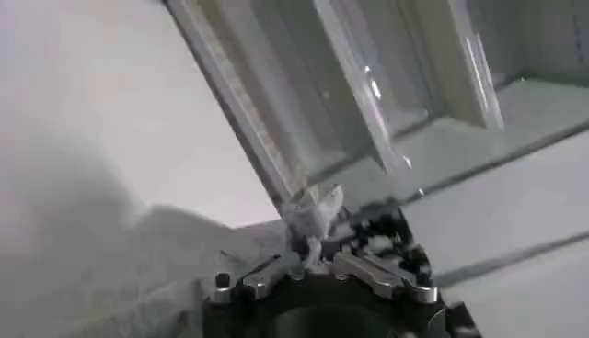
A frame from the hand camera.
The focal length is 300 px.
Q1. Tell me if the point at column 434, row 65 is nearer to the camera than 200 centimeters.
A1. yes

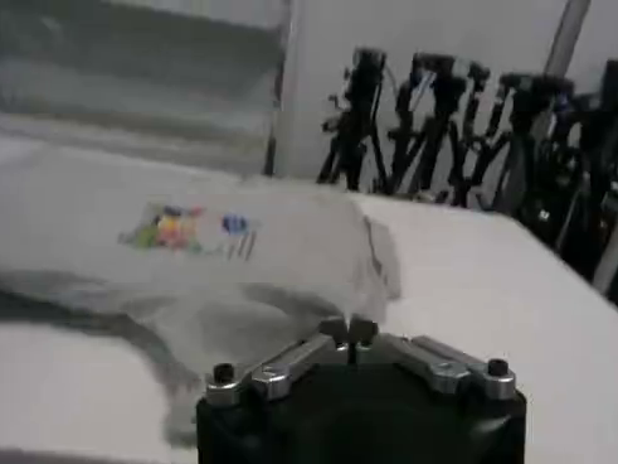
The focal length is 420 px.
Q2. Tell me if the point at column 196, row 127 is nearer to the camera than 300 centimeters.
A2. yes

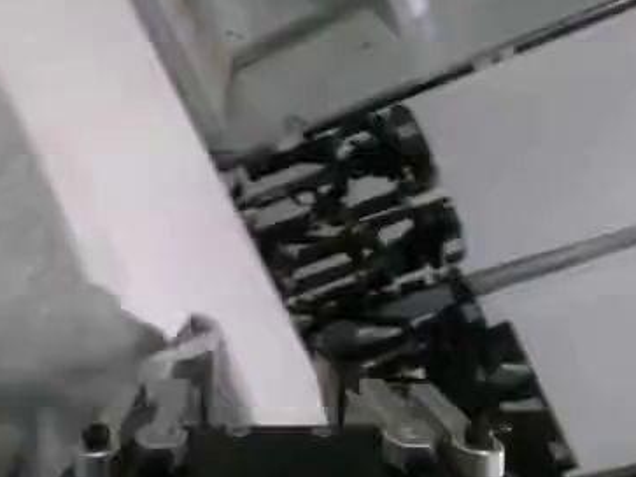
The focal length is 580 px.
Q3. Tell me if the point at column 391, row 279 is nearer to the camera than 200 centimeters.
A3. yes

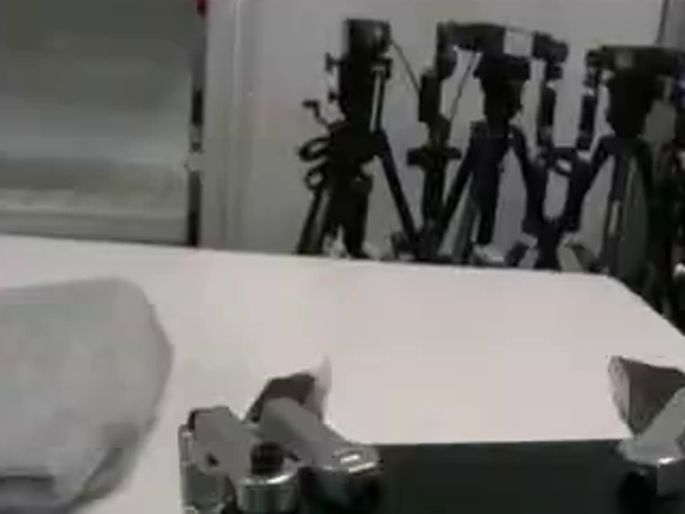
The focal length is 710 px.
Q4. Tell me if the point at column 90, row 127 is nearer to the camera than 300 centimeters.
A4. yes

